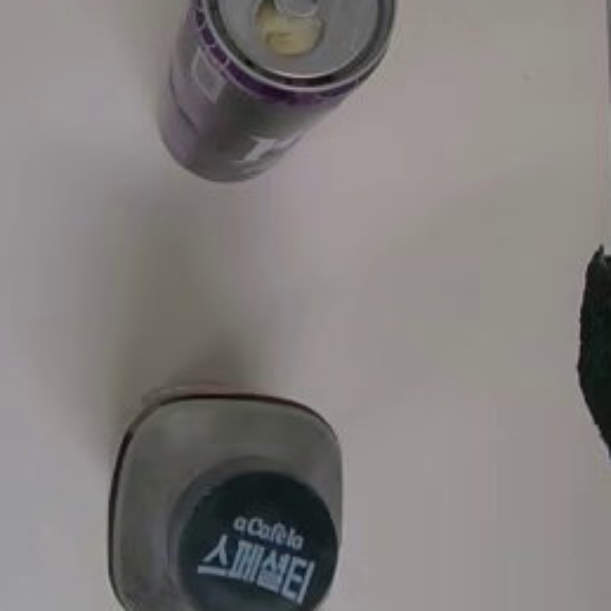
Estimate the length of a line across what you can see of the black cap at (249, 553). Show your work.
Physical span ≈ 3.7 cm
Edges: (180, 553), (336, 553)
Span in pixels = 336 - 180 = 156 px
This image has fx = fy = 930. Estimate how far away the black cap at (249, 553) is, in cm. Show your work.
Depth = focal length * physical span / span in pixels = 930 * 3.7 / 156 = 22.1 cm
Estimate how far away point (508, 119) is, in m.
0.43
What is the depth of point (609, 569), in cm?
41.6
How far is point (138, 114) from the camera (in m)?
0.39
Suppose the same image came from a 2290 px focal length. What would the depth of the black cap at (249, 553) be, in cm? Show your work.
Depth = focal length * physical span / span in pixels = 2290 * 3.7 / 156 = 54.3 cm
